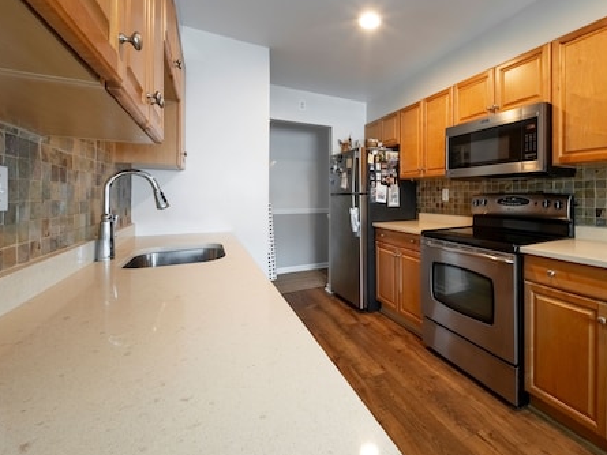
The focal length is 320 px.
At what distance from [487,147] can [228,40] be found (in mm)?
2025

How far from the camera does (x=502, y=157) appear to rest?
5.90 ft

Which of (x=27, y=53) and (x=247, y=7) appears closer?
(x=27, y=53)

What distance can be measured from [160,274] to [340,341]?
1665 mm

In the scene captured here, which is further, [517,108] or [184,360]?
[517,108]

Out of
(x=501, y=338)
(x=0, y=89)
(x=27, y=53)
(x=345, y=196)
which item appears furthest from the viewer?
(x=345, y=196)

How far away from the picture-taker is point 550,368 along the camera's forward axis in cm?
141

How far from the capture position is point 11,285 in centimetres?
85

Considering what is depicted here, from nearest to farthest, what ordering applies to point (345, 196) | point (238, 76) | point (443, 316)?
point (443, 316) → point (238, 76) → point (345, 196)

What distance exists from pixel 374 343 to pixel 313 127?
262 centimetres

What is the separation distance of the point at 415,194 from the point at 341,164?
82 cm

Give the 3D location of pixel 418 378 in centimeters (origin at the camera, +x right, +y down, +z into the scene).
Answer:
(72, 92, 188)

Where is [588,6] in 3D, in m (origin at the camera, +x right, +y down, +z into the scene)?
(1.56, -1.21, 1.52)

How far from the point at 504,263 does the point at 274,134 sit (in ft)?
11.5

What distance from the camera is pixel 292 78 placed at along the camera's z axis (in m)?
3.13

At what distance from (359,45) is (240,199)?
1.54 meters

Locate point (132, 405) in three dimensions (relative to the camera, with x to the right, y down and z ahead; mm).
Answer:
(-218, 233, 452)

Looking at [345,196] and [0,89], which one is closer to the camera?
[0,89]

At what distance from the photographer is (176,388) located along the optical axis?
0.48 m

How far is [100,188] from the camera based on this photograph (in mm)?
1617

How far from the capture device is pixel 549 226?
5.92ft

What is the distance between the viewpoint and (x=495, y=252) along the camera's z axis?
1594 mm

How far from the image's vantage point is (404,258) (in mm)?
2541
